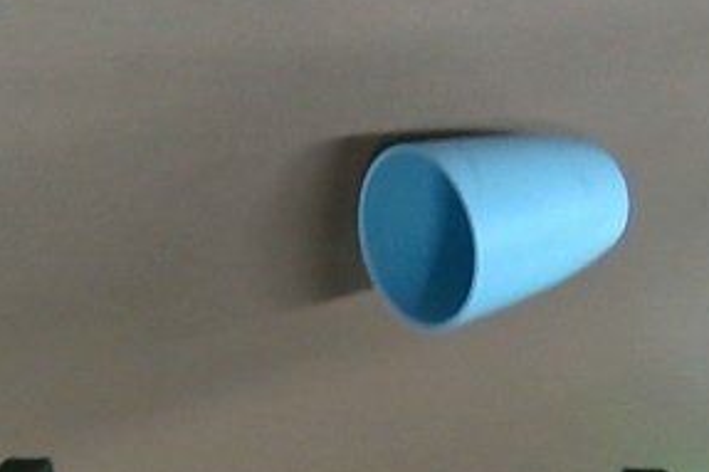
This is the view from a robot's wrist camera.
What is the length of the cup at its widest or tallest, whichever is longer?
12.0 cm
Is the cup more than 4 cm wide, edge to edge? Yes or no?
yes
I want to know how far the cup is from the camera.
36.7 cm
